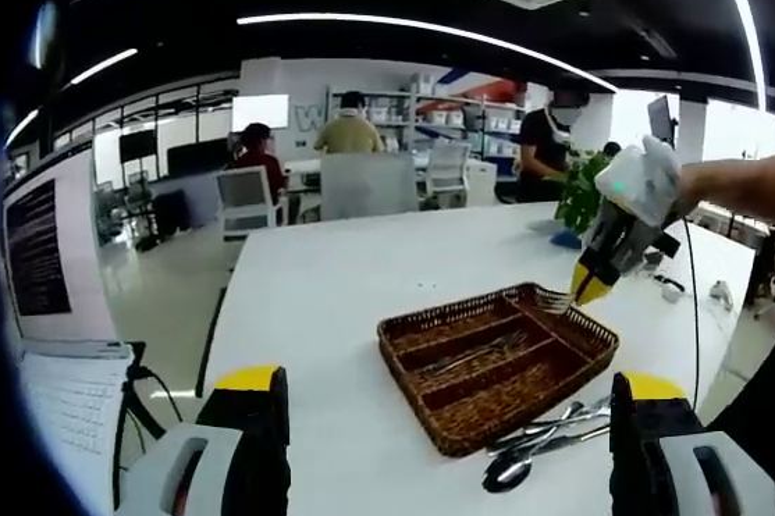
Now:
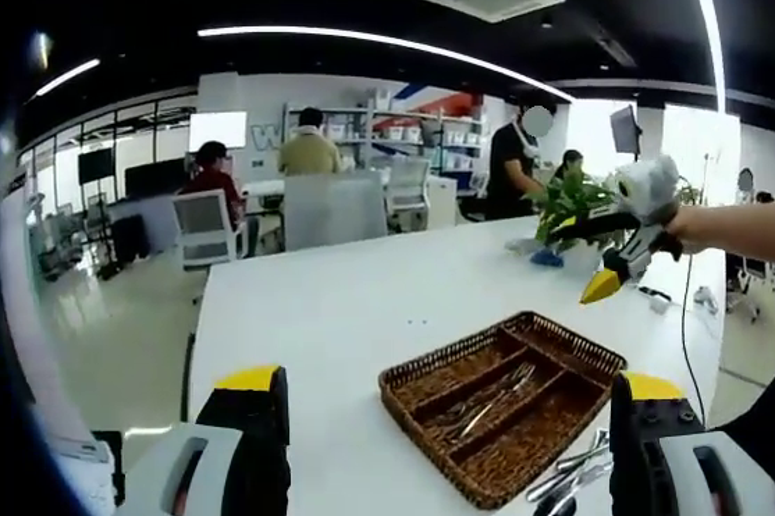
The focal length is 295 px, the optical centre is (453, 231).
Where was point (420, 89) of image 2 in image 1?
[464, 75]
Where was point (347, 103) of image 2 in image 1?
[390, 87]
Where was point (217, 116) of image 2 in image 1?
[260, 98]
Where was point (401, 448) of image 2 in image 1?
[386, 389]
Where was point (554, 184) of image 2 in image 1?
[574, 166]
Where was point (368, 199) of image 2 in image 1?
[401, 179]
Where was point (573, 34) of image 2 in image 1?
[613, 23]
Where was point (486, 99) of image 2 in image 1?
[529, 86]
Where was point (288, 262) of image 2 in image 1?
[319, 230]
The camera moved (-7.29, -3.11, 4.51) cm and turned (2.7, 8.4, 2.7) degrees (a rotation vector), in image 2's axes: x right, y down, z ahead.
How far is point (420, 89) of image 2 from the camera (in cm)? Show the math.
Match in image 1: (464, 75)
Lens distortion: too large to triangulate
Depth by eye: about 478.4 cm
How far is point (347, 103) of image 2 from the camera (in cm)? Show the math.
Match in image 1: (390, 87)
Lens distortion: too large to triangulate
Depth by eye: about 419.2 cm
